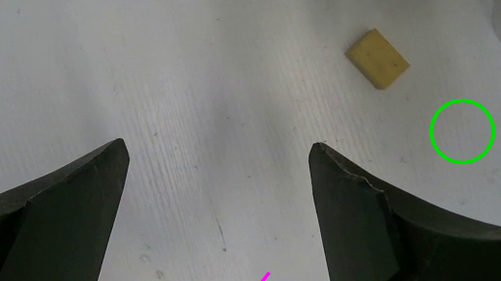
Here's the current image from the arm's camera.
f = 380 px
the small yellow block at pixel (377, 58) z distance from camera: 0.23 metres
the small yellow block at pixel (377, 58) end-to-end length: 0.03 metres
